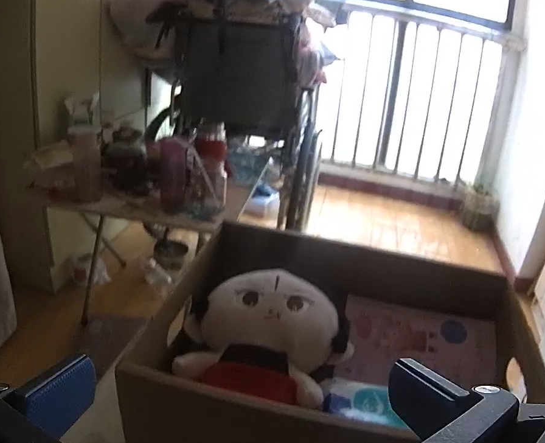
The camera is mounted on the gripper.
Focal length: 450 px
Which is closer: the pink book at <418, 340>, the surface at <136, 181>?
pink book at <418, 340>
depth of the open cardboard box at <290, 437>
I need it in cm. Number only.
28.8
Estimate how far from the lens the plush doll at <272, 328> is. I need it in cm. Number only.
42.5
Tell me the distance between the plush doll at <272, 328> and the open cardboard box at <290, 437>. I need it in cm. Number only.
14.6
